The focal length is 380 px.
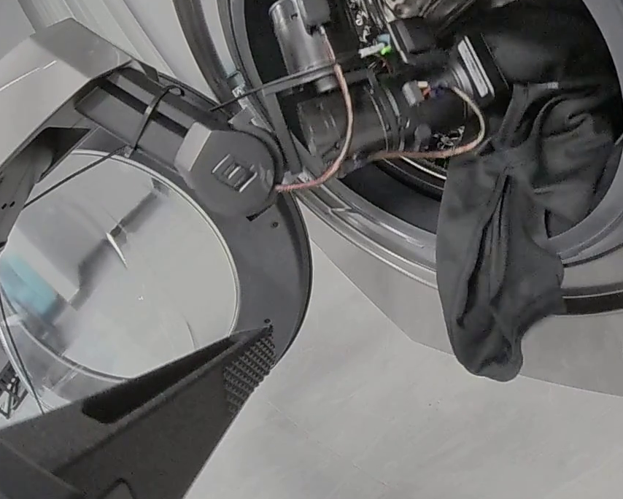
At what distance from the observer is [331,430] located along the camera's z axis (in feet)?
2.31

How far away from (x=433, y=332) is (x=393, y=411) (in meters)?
0.18

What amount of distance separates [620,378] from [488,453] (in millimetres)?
218

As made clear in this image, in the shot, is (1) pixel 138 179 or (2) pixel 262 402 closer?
(1) pixel 138 179

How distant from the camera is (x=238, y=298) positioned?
457mm

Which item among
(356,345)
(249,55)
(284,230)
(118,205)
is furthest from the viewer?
(356,345)

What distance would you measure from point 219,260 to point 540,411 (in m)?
0.46

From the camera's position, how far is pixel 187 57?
0.37 meters

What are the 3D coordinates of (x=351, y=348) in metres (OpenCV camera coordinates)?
(0.075, 0.205, 0.806)

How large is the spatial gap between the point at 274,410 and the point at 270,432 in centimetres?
5.1

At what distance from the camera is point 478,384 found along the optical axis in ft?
1.84

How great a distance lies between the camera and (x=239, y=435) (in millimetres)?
861

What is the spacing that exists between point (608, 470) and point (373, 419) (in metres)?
0.38

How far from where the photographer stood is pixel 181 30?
13.21 inches

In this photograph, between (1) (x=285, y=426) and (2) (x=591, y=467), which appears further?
(1) (x=285, y=426)

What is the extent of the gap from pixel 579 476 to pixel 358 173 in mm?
457

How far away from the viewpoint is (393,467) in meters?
0.57

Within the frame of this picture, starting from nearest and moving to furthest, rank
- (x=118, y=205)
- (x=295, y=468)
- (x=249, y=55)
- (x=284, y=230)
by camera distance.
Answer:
(x=249, y=55) → (x=118, y=205) → (x=284, y=230) → (x=295, y=468)

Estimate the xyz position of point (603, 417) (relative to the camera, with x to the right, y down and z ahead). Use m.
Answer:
(0.346, 0.246, 0.392)

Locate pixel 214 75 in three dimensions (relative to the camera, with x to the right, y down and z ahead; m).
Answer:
(-0.107, -0.169, 0.370)

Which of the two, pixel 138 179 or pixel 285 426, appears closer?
pixel 138 179

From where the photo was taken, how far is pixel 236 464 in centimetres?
80.7

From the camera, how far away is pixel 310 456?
2.293ft
